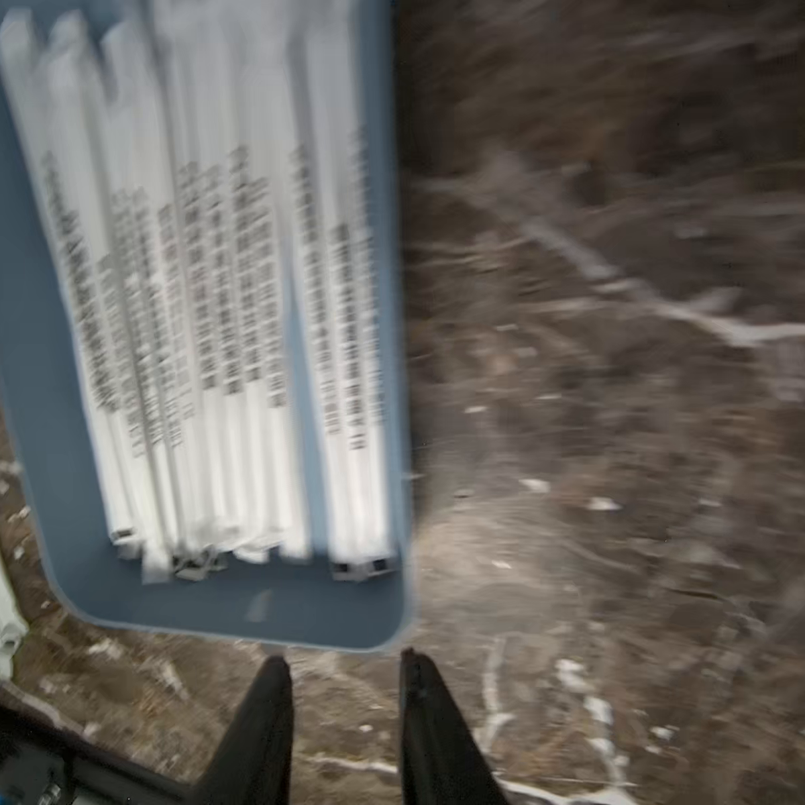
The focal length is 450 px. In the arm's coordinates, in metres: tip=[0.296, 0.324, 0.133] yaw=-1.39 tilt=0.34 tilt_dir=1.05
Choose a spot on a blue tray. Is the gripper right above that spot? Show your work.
Blue tray: pixel (277, 602)
Going straight down, the gripper lands at: (412, 463)
Error right in the picture ≈ -0.061 m
Error up in the picture ≈ -0.067 m
Picture right, in the arm's axes = (cos(yaw), sin(yaw)) = (cos(-1.39), sin(-1.39)) = (0.180, -0.984)
Picture up, in the arm's axes = (-sin(yaw), cos(yaw)) = (0.984, 0.180)
Move = error right × picture right + error up × picture up = -0.061 × (0.180, -0.984) + (-0.067) × (0.984, 0.180) = (-0.077, 0.048) m
Goal = tip + move = (0.296, 0.324) + (-0.077, 0.048) = (0.219, 0.372) m
Length of the move = √((-0.077)² + 0.048²) = 0.091 m
Lined up (within 0.02 m)? 0.091 ≥ 0.02, so no
